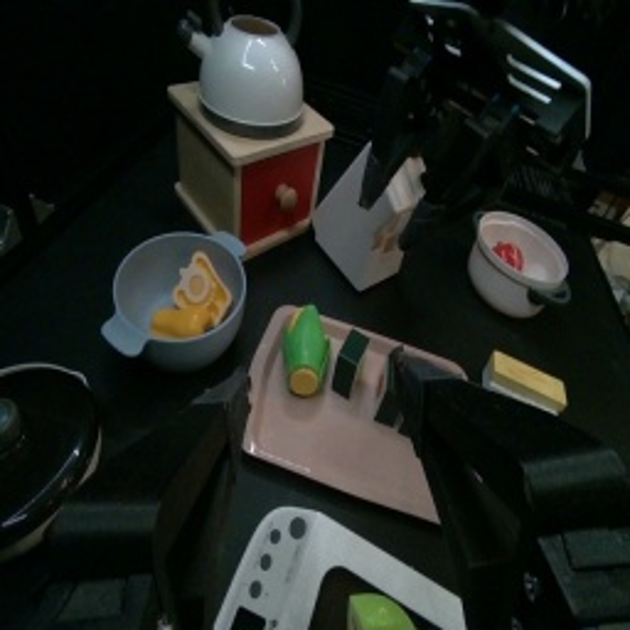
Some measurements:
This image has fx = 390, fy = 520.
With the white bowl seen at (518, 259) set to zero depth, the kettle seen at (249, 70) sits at -82 millimeters.
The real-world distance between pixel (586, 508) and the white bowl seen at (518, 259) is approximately 471 millimeters.
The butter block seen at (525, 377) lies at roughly 381 millimeters from the camera.
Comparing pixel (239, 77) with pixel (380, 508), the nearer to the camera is pixel (380, 508).
